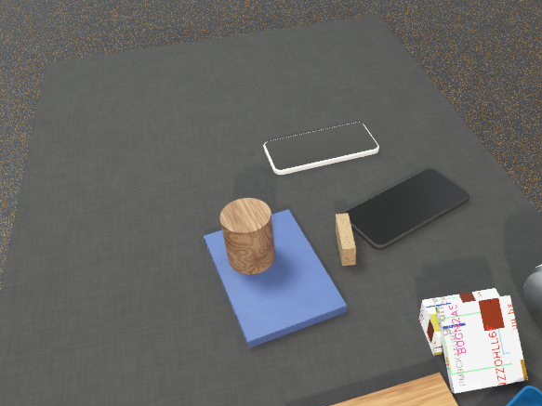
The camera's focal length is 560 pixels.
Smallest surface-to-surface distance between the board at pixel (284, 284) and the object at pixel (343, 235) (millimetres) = 23
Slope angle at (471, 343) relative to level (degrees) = 38
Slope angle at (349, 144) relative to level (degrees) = 0
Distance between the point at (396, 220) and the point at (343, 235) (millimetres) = 80
